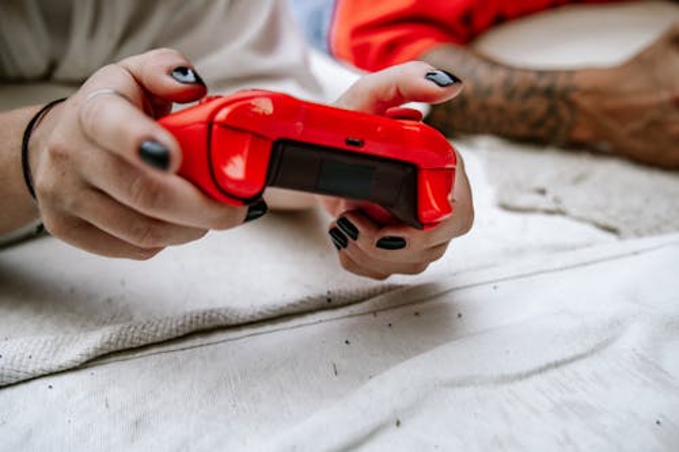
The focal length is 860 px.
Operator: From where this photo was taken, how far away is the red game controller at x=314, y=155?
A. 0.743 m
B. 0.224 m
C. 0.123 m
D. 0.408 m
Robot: D
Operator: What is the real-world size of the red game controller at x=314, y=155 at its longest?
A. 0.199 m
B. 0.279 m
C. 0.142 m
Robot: C
